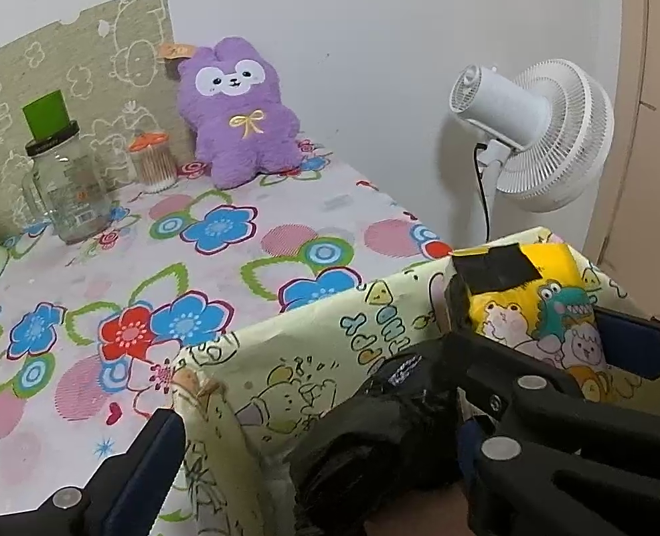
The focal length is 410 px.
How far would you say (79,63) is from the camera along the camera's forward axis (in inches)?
17.71

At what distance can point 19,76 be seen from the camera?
0.413 m

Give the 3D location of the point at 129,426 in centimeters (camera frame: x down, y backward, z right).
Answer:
(10.4, -23.7, -13.4)

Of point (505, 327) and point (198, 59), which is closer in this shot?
point (505, 327)

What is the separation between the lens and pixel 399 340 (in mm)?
188

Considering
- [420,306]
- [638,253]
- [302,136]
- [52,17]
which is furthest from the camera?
[638,253]

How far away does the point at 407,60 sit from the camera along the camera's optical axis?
2.170 ft

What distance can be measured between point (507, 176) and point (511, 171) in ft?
0.041

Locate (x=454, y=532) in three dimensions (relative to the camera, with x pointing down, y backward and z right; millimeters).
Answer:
(91, -117, 44)

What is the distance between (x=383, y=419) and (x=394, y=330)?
0.076 meters

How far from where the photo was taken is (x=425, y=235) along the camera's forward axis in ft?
1.235

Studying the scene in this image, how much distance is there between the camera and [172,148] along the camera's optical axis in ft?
1.899

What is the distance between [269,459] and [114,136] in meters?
0.533

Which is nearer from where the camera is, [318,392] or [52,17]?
[318,392]

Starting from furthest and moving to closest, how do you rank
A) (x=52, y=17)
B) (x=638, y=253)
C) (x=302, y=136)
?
1. (x=638, y=253)
2. (x=302, y=136)
3. (x=52, y=17)

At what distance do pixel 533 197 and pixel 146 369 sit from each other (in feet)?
2.009

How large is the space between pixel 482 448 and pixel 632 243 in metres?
1.241

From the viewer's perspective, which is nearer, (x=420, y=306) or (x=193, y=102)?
(x=420, y=306)

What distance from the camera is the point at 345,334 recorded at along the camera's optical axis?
6.77 inches

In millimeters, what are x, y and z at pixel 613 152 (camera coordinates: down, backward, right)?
(-346, -932, 798)

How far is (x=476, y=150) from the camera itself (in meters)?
0.638

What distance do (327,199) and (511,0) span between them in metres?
0.646

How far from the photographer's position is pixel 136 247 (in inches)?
16.36
